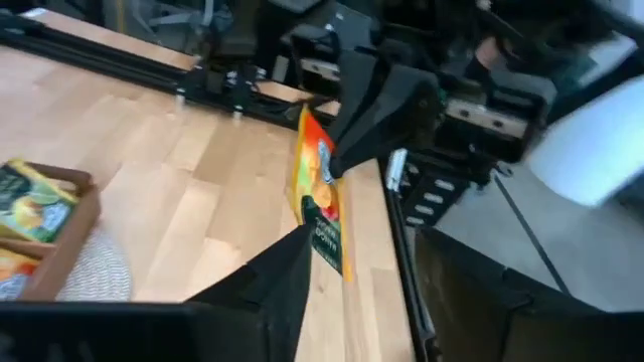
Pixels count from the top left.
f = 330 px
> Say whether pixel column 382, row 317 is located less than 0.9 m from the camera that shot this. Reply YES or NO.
YES
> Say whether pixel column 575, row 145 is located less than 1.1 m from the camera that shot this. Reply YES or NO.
NO
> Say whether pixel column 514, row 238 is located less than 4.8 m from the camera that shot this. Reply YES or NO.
YES
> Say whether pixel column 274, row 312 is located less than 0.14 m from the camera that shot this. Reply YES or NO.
YES
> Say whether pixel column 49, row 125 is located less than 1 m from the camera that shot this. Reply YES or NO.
YES
